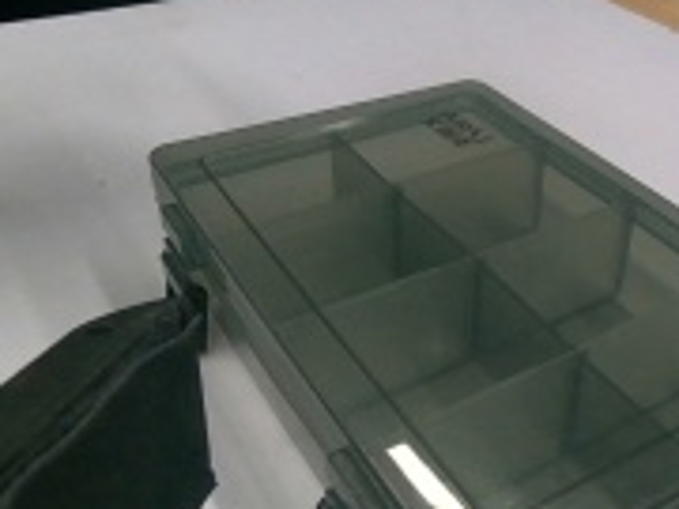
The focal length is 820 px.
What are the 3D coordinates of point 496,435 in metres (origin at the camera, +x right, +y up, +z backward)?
(0.036, -0.041, -0.182)

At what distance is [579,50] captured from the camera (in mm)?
474

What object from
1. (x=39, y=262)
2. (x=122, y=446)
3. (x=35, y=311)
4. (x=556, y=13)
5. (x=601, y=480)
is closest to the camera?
(x=122, y=446)

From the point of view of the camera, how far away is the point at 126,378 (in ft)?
0.250

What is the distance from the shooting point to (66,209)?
0.356 meters

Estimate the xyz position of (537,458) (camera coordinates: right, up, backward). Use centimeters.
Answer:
(4.3, -4.4, -17.2)

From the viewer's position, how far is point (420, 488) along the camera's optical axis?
168 mm

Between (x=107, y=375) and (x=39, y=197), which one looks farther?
(x=39, y=197)

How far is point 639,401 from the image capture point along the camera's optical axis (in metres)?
0.186

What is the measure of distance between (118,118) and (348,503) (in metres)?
0.292

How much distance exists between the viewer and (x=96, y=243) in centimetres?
33.4

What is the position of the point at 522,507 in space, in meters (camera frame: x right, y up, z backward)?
(0.037, -0.051, -0.161)

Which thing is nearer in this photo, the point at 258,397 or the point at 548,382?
the point at 548,382

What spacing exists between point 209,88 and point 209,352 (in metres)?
0.207

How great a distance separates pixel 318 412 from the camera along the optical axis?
0.193 meters

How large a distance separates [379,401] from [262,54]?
1.086 feet

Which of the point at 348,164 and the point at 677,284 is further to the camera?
the point at 348,164

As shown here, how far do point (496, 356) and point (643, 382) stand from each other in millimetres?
58

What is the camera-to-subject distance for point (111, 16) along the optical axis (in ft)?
1.743

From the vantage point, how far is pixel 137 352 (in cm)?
8.1

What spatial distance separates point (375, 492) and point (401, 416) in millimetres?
19

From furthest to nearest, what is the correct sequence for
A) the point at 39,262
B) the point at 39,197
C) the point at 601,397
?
the point at 39,197 → the point at 39,262 → the point at 601,397

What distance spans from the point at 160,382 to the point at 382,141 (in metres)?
0.234
